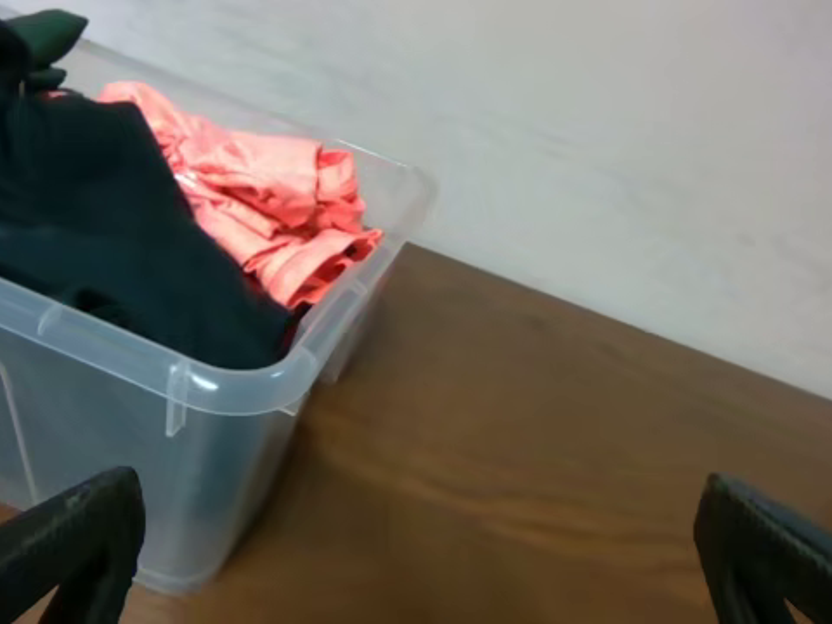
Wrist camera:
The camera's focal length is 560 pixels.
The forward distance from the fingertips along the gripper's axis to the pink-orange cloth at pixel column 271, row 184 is 25.4 centimeters.
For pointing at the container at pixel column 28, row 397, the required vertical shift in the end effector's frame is down.
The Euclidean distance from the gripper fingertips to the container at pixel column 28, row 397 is 16.7 centimeters.
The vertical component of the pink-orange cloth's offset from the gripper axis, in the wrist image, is 0.2 centimeters up.
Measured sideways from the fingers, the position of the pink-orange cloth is 8.7 centimeters to the left.
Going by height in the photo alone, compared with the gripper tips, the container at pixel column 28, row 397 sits higher.
